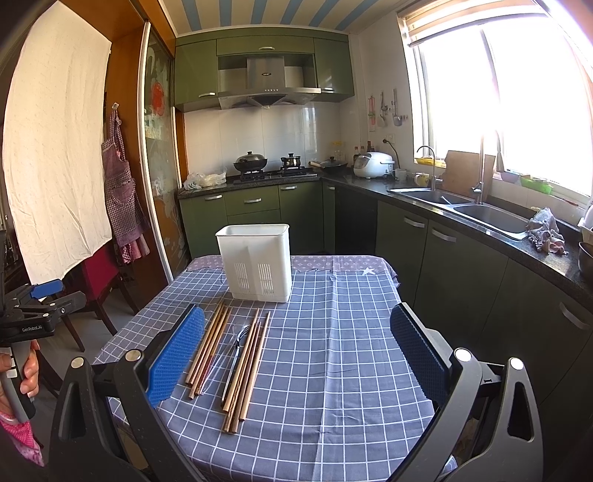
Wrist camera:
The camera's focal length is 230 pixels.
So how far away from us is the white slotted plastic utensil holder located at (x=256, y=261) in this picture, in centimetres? 44.7
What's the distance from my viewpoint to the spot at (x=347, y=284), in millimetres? 530
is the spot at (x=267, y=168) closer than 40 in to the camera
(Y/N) N
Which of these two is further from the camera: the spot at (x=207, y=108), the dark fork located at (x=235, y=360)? spot at (x=207, y=108)
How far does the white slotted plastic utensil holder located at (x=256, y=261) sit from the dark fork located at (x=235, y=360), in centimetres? 19.4
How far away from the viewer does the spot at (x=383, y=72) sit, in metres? 1.482
